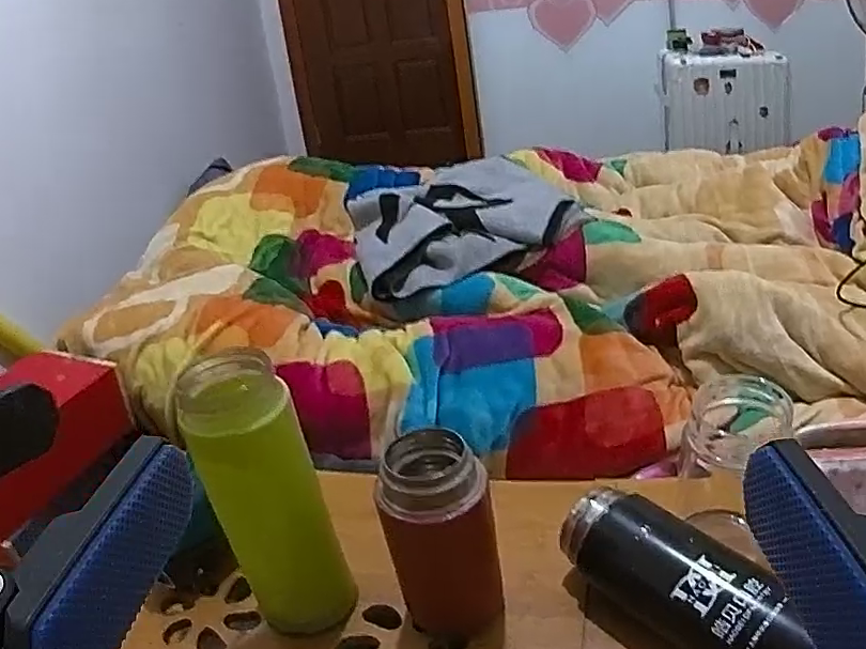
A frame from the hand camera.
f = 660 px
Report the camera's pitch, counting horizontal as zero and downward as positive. 28°
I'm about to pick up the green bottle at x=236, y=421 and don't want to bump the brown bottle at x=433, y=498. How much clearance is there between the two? 3.6 cm
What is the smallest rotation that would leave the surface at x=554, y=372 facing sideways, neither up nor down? 63°
